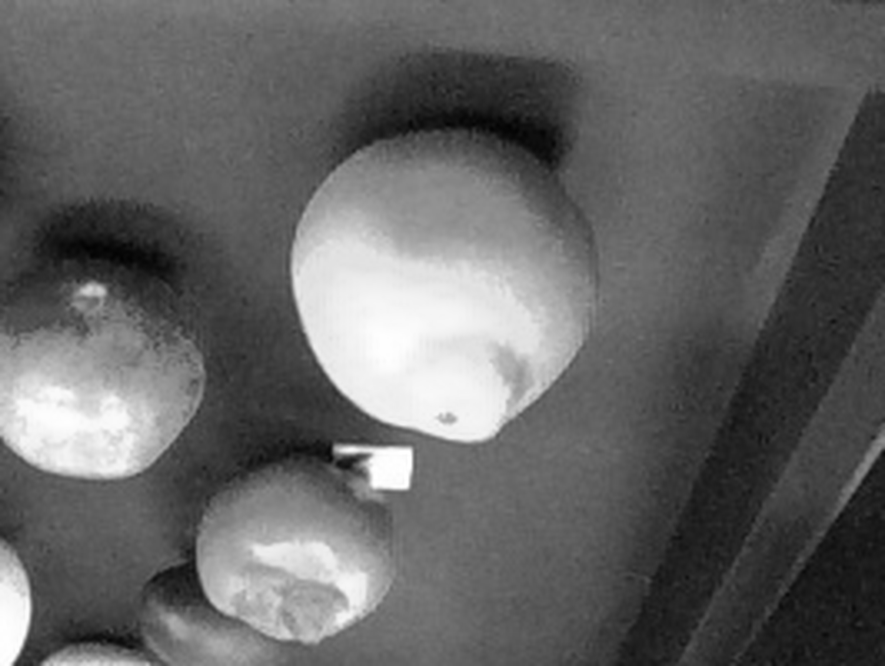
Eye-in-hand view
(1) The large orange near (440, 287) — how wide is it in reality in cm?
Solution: Approximately 9.3cm
